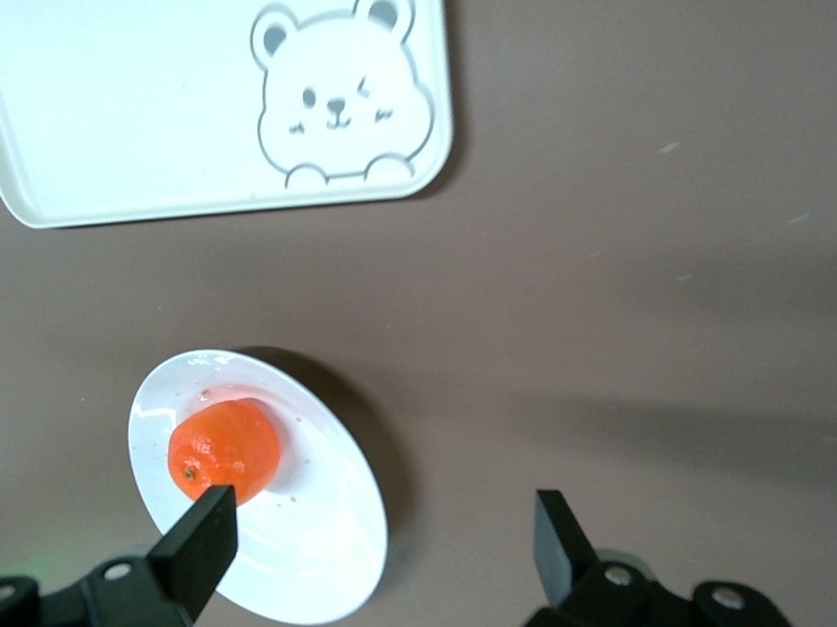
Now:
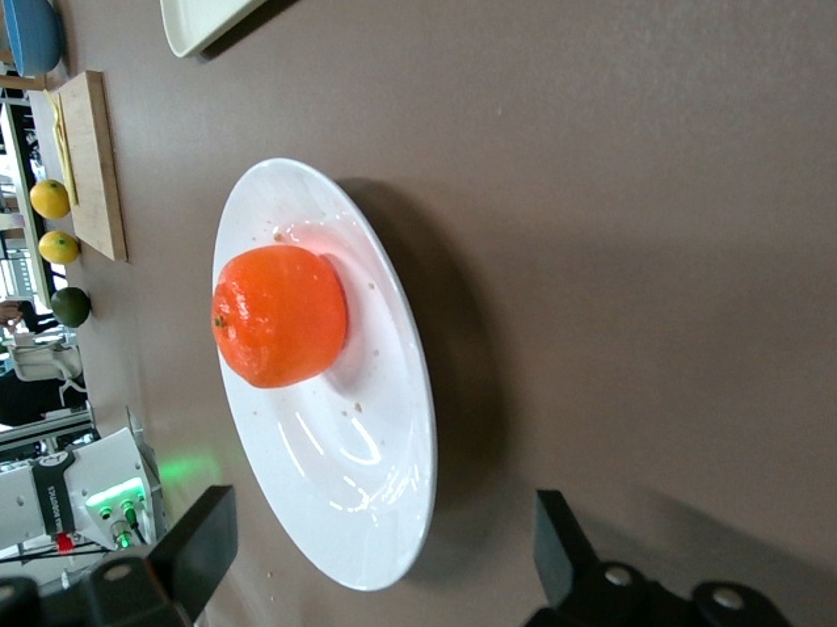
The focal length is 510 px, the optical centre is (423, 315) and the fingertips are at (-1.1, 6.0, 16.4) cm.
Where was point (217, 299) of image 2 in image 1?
[180, 457]
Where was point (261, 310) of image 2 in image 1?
[228, 458]
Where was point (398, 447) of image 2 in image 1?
[339, 519]
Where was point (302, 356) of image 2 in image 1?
[257, 479]
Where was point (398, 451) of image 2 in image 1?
[339, 522]
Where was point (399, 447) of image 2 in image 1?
[340, 519]
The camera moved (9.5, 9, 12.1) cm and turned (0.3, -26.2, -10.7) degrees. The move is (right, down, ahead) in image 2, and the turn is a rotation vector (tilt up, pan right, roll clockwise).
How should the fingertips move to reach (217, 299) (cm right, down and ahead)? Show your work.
Same point in image 1: (180, 457)
Lens distortion: small
With the camera's turn undone = (180, 457) rotated by (-0.3, 26.2, 10.7) degrees = (409, 423)
Disparity in x = 409 - 217 = 192 px
Pixels from centre = 409 - 423 = -14 px
Depth = (focal length × move right - pixels from centre × move ahead) / disparity = (510 × 9.5 - (-14) × 12.1) / 192 = (4845 - (-169.4)) / 192 = 5014.4 / 192 = 26.1 cm
Right of the camera = (x - centre x) × depth / focal length = (217 - 423) × 26.1 / 510 = -10.5 cm
Down from the camera = (y - centre y) × depth / focal length = (299 - 315) × 26.1 / 510 = -0.8 cm
Offset = (right, down, depth) - fingertips = (-10.5, -0.8, 26.1) - (-1.1, 6.0, 16.4) = (-9.4, -6.8, 9.7) cm
Is that point where the fingertips would close? no
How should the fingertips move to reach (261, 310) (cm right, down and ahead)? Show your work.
Same point in image 1: (228, 458)
Lens distortion: small
With the camera's turn undone = (228, 458) rotated by (-0.3, 26.2, 10.7) degrees = (447, 436)
Disparity in x = 447 - 261 = 186 px
Pixels from centre = 447 - 423 = 24 px
Depth = (focal length × move right - pixels from centre × move ahead) / disparity = (510 × 9.5 - 24 × 12.1) / 186 = (4845 - 290.4) / 186 = 4554.6 / 186 = 24.5 cm
Right of the camera = (x - centre x) × depth / focal length = (261 - 423) × 24.5 / 510 = -7.8 cm
Down from the camera = (y - centre y) × depth / focal length = (310 - 315) × 24.5 / 510 = -0.2 cm
Offset = (right, down, depth) - fingertips = (-7.8, -0.2, 24.5) - (-1.1, 6.0, 16.4) = (-6.7, -6.2, 8.1) cm
Is that point where the fingertips would close? no
